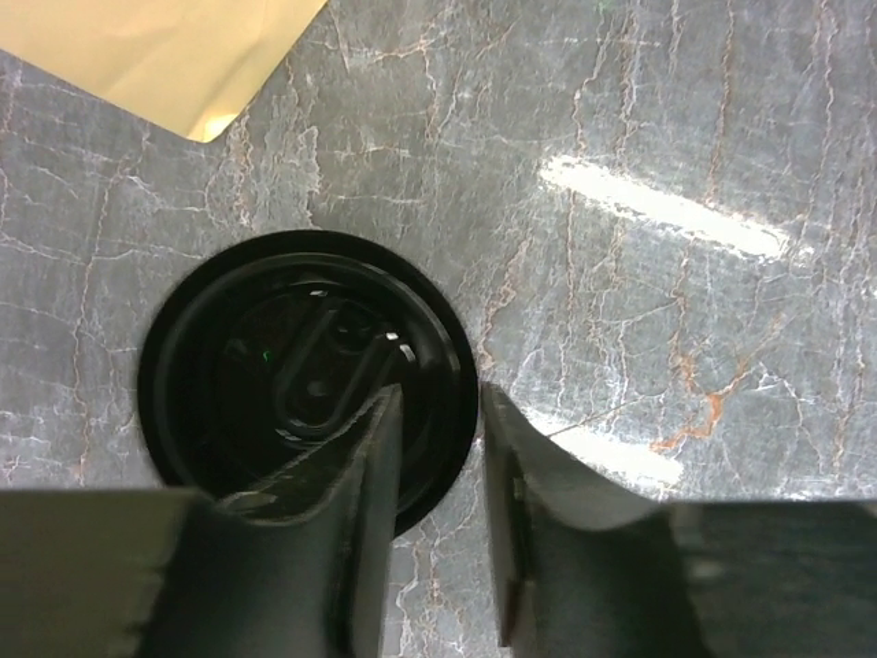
Q: Would the gripper have to move left or right to meet the black lid? Return JSON.
A: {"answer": "left"}
Q: Tell me how much farther the gripper must advance to line up with the black lid. (Unit: mm) Return JSON.
A: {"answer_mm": 11}
Q: How far forward must the end effector still travel before its fingertips draw even with the tan paper bag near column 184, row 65 (mm)? Return JSON.
A: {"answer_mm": 44}
Q: Is the closest approach of the TCP's axis to the tan paper bag within 44 millimetres? Return JSON.
A: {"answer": false}
